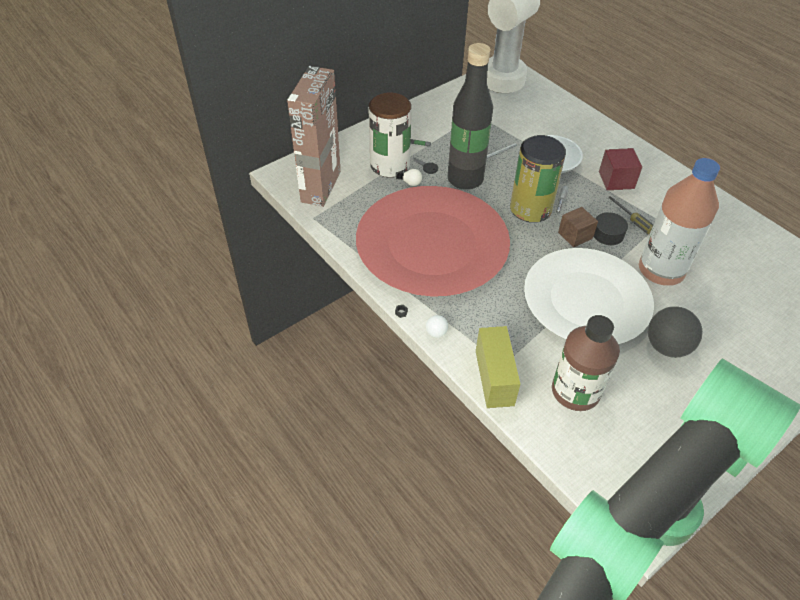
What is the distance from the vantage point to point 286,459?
4.994ft

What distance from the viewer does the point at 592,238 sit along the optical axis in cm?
107.3

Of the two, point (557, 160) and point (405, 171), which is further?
point (405, 171)

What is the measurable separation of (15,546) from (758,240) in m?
1.459

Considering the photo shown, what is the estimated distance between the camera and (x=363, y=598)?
4.400 feet

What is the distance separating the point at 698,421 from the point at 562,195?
653mm

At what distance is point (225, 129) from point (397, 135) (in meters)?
0.347

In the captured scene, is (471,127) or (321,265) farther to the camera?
(321,265)

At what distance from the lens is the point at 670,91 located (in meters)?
2.411

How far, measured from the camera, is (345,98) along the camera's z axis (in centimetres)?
138.8

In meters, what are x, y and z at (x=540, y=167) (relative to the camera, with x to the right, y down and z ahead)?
(0.200, -0.188, 1.007)

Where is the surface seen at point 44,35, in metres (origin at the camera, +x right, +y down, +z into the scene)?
(-1.298, -0.966, 2.588)

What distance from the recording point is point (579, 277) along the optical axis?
101.9cm

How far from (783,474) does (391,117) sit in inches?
45.11

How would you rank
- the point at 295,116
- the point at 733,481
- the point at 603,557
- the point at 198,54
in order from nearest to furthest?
the point at 603,557 < the point at 733,481 < the point at 295,116 < the point at 198,54

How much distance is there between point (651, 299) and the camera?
3.220 feet

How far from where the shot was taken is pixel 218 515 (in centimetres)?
144.1
